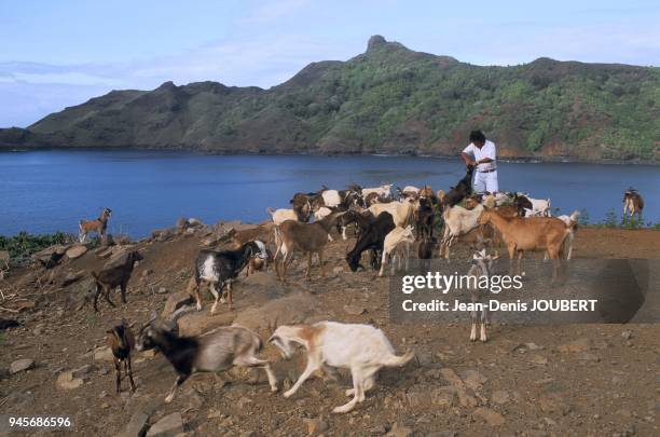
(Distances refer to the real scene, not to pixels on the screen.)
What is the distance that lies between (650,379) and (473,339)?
2050 mm

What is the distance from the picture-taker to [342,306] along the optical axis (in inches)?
344

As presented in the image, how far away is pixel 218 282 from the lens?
8.78m

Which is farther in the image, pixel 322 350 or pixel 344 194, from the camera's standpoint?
pixel 344 194

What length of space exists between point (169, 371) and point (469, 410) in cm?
392

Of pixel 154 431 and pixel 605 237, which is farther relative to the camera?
pixel 605 237

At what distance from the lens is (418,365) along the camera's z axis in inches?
263

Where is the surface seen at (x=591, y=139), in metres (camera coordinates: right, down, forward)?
(30.02, -9.04, 65.00)

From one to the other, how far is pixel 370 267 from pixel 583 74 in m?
78.9

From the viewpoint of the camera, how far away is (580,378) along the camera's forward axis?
20.7ft

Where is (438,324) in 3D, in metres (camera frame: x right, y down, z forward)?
(1.56, 1.52, 8.15)

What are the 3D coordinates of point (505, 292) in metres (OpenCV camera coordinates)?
(2.82, 1.20, 9.10)

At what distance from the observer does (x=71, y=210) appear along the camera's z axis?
48312mm

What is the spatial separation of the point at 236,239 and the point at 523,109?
67.0 m

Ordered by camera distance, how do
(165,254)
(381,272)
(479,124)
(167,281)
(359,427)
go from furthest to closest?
(479,124) > (165,254) > (167,281) > (381,272) > (359,427)

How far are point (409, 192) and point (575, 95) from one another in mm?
64312

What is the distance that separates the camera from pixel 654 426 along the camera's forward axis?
17.4ft

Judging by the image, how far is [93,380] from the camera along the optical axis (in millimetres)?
7527

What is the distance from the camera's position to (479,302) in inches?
303

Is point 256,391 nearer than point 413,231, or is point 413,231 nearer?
point 256,391

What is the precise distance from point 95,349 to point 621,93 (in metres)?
77.7

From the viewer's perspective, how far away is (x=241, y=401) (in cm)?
616

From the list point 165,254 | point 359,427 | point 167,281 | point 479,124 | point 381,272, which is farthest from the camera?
point 479,124
